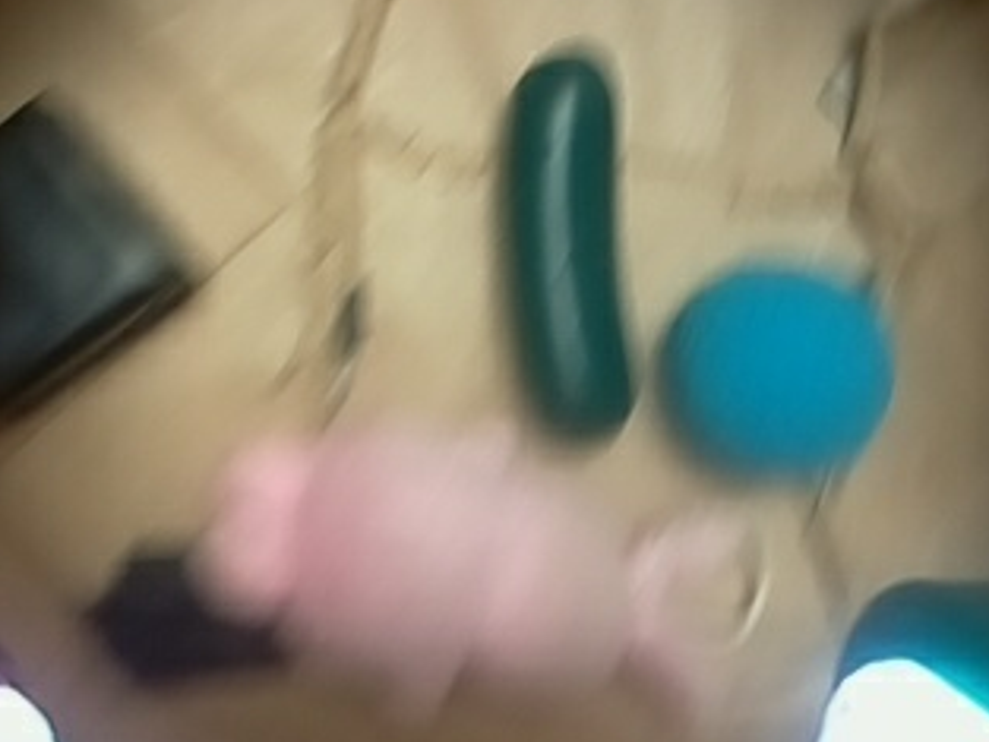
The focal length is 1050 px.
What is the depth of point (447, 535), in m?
0.191
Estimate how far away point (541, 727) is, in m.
0.208
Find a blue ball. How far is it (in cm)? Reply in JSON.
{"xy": [778, 358], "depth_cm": 18.9}
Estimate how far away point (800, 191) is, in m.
0.217
